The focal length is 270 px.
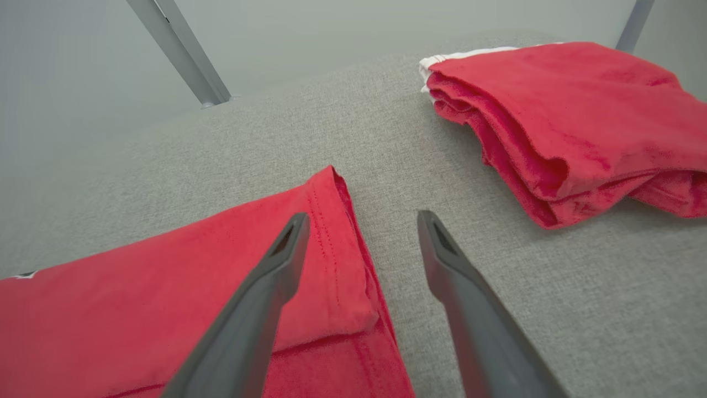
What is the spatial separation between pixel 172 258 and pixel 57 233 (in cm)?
15.5

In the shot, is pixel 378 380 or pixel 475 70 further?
pixel 475 70

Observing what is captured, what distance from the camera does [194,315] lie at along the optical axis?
14.1cm

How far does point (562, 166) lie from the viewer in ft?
0.378

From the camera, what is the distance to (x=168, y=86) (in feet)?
1.925

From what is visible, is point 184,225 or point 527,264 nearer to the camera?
point 527,264

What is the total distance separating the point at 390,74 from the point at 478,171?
15.8cm

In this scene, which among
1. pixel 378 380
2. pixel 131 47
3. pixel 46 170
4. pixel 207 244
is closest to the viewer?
pixel 378 380

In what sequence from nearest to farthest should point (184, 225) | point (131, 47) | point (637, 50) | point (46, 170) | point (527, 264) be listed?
point (527, 264) < point (184, 225) < point (46, 170) < point (131, 47) < point (637, 50)

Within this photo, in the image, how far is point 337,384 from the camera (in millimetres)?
116

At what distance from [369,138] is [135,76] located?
0.619m

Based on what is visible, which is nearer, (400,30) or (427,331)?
(427,331)

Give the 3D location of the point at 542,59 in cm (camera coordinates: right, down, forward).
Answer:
(13.4, -9.8, 18.7)

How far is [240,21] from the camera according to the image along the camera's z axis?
50.8cm

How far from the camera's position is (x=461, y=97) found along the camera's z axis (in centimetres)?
16.0

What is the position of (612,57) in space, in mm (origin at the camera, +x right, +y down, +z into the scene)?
(190, -103, 187)

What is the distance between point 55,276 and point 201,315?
0.130 m

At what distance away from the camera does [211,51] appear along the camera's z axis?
0.540m

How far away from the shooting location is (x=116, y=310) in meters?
0.151

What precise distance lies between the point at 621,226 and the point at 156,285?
0.263m

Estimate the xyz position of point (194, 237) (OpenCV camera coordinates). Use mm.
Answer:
(-100, 25, 172)

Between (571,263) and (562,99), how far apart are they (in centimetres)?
8.6

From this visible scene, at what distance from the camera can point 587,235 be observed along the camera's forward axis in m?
0.142
